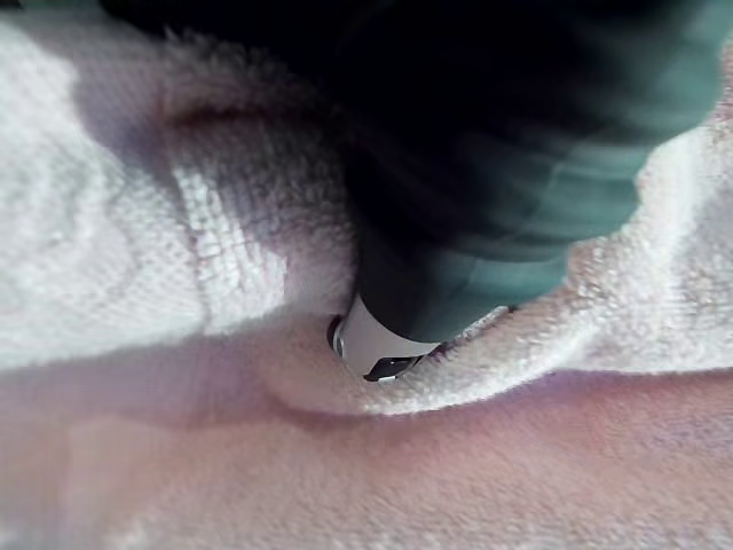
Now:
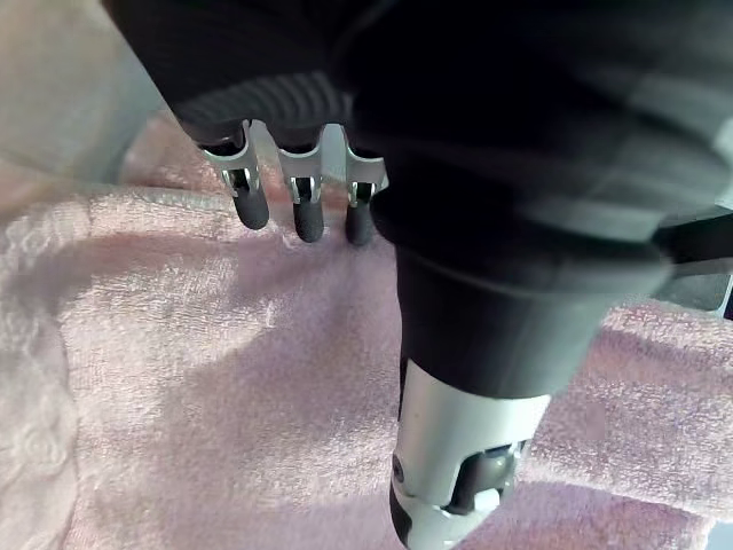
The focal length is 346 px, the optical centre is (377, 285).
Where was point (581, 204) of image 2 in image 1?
on the gripper
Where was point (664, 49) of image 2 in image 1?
on the gripper
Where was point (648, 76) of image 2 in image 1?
on the gripper
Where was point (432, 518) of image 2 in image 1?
moved
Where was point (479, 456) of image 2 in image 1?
on the gripper
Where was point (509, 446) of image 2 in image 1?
on the gripper
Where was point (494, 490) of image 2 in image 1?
on the gripper
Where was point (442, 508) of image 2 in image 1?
on the gripper
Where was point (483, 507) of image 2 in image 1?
on the gripper
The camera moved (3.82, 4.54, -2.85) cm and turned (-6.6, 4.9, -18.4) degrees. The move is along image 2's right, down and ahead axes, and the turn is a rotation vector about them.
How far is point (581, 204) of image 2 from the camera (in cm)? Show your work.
Match in image 1: it moves with the camera, so can't triangulate
Estimated depth ≈ 4.6 cm
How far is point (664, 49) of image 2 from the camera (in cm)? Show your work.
Match in image 1: it moves with the camera, so can't triangulate
Estimated depth ≈ 3.7 cm
